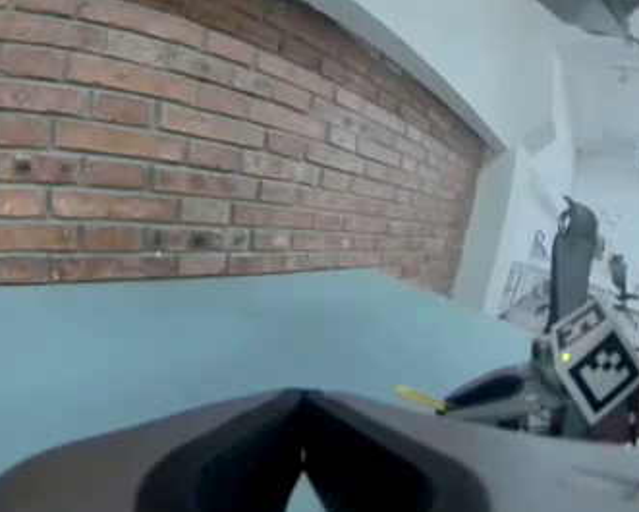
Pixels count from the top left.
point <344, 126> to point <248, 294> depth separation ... 177mm
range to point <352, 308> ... 614mm
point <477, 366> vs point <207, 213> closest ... Point <477, 366>
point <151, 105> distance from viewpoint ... 432mm
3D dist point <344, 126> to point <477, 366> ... 639mm
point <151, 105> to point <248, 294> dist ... 401mm
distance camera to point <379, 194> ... 924mm
